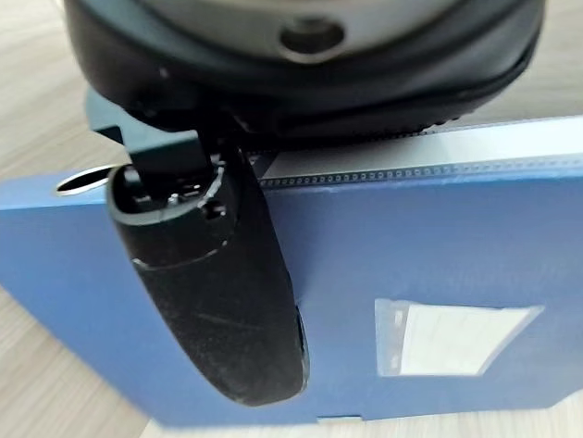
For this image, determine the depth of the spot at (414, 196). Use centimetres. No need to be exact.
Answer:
8cm
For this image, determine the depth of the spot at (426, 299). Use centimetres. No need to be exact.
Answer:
10cm
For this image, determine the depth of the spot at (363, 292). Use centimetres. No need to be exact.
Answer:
10cm
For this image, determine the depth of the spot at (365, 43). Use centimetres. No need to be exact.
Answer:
4cm
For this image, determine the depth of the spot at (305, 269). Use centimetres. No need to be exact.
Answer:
10cm
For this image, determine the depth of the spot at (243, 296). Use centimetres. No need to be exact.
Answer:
7cm
